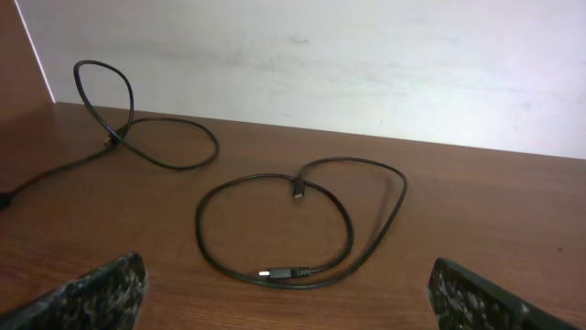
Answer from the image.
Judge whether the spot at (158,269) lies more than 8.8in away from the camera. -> Yes
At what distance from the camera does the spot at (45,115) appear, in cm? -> Around 58.1cm.
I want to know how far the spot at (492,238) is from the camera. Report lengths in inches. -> Somewhere near 14.9in.
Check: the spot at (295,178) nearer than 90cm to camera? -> Yes
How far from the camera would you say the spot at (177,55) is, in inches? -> I'd say 22.7in.
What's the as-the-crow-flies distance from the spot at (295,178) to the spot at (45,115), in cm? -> 52.2cm or so.
